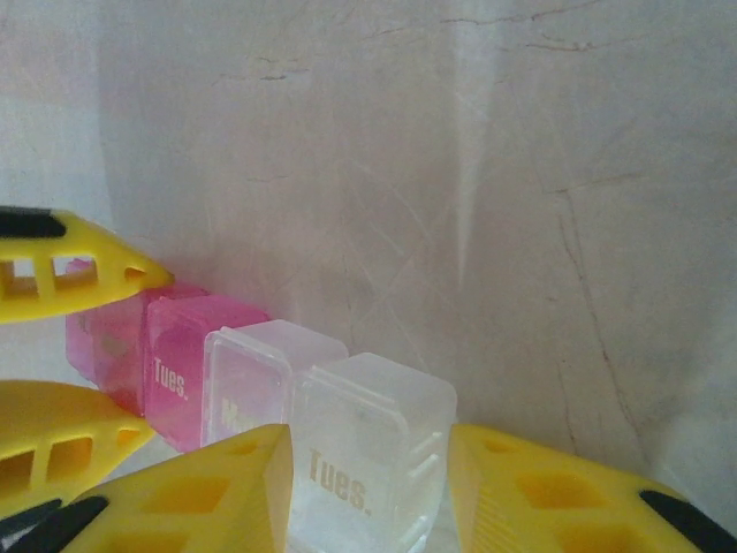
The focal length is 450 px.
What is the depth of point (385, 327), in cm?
10.5
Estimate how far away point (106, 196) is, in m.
0.18
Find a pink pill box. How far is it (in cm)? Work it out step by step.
Position in the image: (180, 323)
Endpoints: (151, 424), (218, 295)
Apparent span = sqrt((218 - 151)^2 + (424 - 295)^2) = 145 px
True span ≈ 4.0 cm
Depth = focal length * true span / apparent span = 450 * 4.0 / 145 = 12.4 cm
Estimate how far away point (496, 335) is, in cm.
8.9
